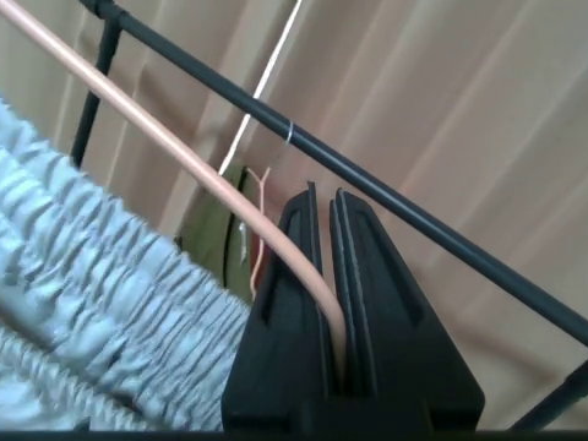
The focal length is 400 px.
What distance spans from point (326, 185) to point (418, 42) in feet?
0.798

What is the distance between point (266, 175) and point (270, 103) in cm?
11.2

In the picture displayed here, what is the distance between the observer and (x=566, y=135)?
473mm

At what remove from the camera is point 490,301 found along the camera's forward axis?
0.575 meters

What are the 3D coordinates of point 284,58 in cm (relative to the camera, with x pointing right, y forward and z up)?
(-1.3, 56.4, 23.1)

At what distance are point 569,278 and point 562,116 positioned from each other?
21.7cm

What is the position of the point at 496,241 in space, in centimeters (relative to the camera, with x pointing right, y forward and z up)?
(27.8, 54.0, -2.9)

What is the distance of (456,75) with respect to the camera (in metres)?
0.490

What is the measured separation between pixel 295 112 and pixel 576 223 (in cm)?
40.6

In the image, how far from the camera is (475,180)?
0.534 meters

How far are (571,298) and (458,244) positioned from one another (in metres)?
0.292

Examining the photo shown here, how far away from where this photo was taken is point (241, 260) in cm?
47.5

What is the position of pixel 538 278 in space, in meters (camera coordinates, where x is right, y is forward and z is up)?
(0.340, 0.546, -0.081)

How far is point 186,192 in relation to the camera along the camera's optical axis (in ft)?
2.575

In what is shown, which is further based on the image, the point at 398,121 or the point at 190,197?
the point at 190,197

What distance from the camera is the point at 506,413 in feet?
2.095

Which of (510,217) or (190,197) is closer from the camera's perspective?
(510,217)

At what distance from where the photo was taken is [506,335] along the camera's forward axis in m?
0.596

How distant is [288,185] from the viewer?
647 mm

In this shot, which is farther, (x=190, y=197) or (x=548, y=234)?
(x=190, y=197)

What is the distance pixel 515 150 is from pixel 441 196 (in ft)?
0.354
